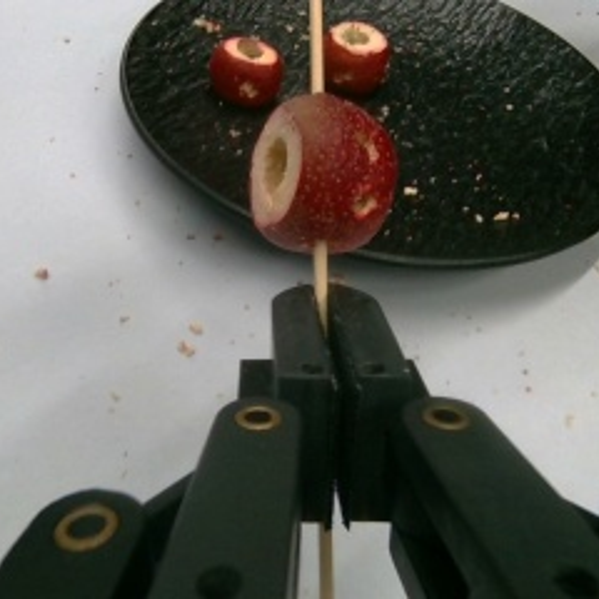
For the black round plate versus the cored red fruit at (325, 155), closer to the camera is the cored red fruit.
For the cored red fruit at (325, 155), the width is 2 cm.
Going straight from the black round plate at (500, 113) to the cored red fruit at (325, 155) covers 19 cm.
